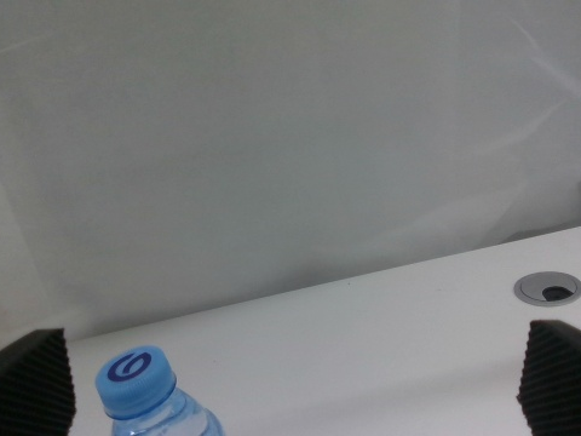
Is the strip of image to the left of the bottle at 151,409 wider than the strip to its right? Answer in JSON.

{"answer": "no"}

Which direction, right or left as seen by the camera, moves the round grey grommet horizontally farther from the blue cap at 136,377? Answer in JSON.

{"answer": "right"}

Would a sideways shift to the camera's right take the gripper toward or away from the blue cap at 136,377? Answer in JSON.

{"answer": "away from"}

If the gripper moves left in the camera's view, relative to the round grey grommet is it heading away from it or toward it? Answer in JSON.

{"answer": "away from it"}

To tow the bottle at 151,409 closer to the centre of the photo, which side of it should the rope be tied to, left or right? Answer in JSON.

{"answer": "right"}

